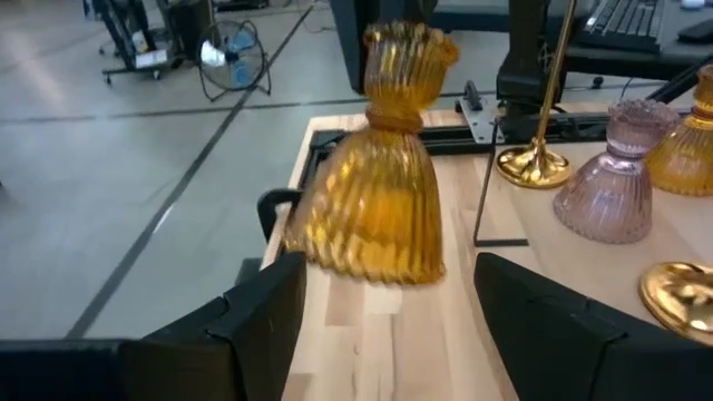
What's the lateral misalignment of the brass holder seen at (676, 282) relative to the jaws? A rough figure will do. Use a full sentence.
The lateral move that lines the hand up with the brass holder seen at (676, 282) is 19 cm right.
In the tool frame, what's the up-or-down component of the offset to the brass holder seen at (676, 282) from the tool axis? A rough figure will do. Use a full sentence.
The TCP, moving up or down in the tool frame to center on the brass holder seen at (676, 282), needs to go 7 cm down.
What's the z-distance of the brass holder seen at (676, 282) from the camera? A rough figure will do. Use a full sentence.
The estimated depth of the brass holder seen at (676, 282) from the camera is 23 cm.
